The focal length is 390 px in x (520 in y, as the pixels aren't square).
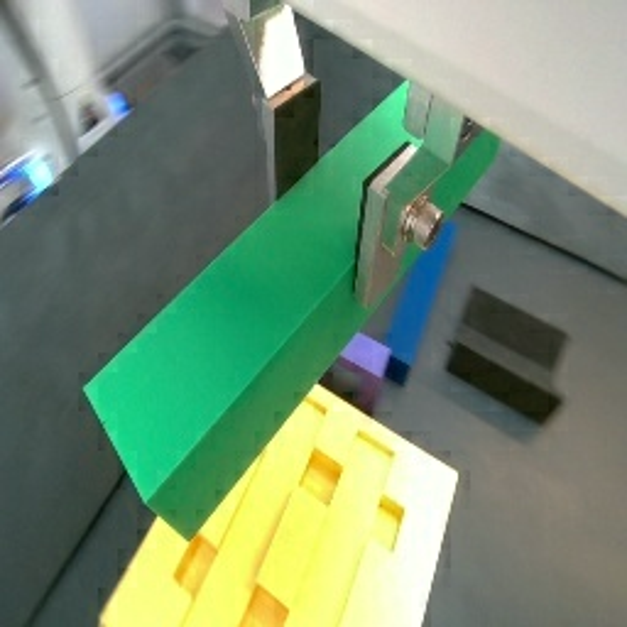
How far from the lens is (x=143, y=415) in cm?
11.8

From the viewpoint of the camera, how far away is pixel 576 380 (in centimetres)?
46.6

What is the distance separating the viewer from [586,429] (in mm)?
437

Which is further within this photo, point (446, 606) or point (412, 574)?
point (446, 606)

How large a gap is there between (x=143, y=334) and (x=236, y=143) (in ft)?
1.453

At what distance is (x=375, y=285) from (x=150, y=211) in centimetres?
37.5

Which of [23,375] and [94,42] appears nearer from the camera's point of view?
[23,375]

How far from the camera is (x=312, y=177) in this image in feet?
0.537

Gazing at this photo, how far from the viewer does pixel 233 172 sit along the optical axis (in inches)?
20.69

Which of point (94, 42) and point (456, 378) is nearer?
point (456, 378)

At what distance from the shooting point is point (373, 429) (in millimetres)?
381

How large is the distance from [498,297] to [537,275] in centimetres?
7.2

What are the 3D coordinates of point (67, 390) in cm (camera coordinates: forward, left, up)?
(37.6, 23.6, -5.5)

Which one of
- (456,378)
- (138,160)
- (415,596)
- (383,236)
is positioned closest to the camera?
(383,236)

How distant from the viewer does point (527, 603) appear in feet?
1.174

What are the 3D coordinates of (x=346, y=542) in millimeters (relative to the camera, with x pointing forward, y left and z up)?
(342, -36, -152)

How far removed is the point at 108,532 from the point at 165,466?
34.3 cm

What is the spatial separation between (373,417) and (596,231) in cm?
39.1

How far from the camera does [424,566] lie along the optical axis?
1.063ft

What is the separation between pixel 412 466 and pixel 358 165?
262 mm

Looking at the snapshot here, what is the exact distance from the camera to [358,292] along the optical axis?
0.148m

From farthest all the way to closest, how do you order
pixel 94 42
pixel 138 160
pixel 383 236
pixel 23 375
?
pixel 94 42 → pixel 138 160 → pixel 23 375 → pixel 383 236

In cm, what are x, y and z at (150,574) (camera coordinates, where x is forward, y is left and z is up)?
(32.0, 13.1, -16.3)
